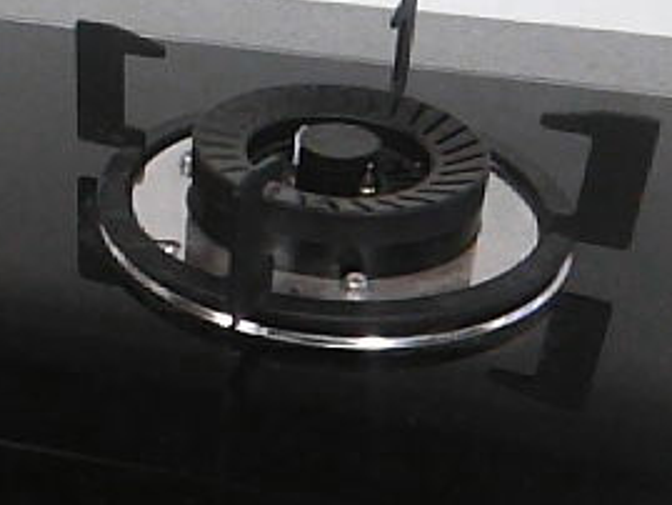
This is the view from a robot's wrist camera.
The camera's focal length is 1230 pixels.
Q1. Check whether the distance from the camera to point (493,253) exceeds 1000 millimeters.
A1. No.

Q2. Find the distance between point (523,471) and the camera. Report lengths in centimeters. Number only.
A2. 36.0

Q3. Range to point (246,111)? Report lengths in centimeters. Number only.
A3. 48.3

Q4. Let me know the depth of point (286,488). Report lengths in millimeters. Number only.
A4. 341

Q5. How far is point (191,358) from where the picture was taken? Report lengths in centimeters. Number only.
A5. 39.0

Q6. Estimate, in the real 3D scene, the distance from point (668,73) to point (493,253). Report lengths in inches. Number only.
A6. 10.0

